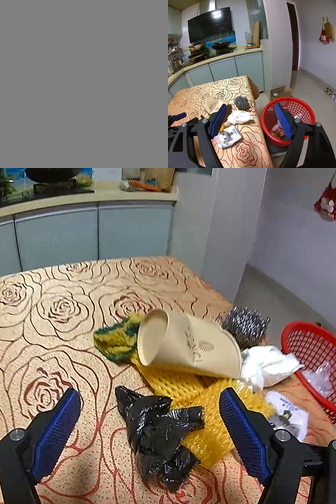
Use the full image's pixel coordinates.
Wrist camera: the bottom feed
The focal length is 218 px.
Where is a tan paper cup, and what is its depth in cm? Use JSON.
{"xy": [187, 346], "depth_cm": 17.9}
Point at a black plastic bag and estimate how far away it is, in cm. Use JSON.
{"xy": [159, 436], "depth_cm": 13.1}
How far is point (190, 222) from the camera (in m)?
0.887
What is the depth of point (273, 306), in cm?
171.3
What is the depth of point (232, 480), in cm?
14.1
